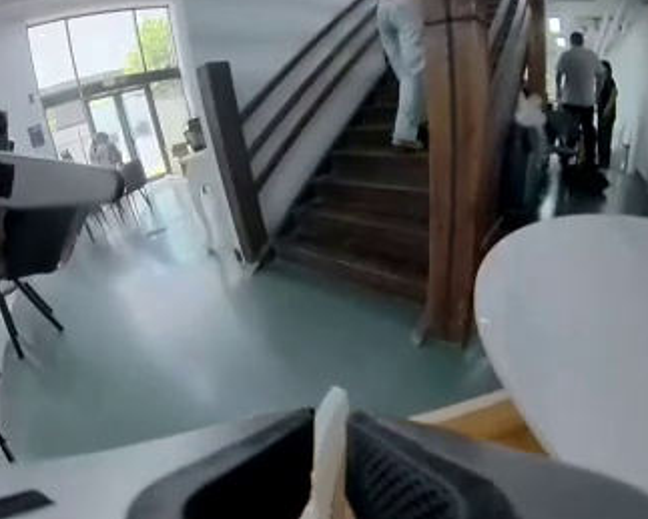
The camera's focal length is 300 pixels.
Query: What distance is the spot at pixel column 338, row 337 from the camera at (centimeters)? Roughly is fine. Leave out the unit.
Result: 139
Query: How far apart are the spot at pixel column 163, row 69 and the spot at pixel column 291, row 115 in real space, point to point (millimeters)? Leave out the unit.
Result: 5434
